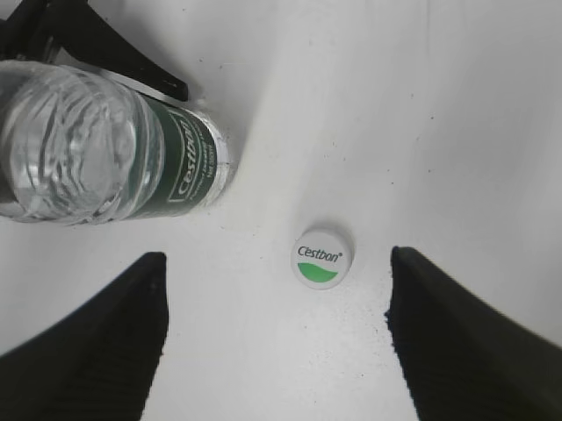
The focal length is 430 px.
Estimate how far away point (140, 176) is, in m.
0.167
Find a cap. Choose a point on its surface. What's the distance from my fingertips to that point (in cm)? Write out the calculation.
Where the fingertips would meet: pixel (278, 284), depth ~ 12.1 cm
Cap: pixel (324, 256), depth ~ 22.7 cm
Ahead = object depth - fingertip depth = 22.7 - 12.1 = 10.6 cm
Right of the fingertips ~ 2.3 cm
Down from the fingertips ~ 0.7 cm
Distance = sqrt(ahead**2 + right**2 + down**2) = sqrt(10.6**2 + 2.3**2 + 0.7**2) = 10.9 cm
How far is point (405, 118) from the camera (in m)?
0.226
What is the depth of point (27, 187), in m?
0.138
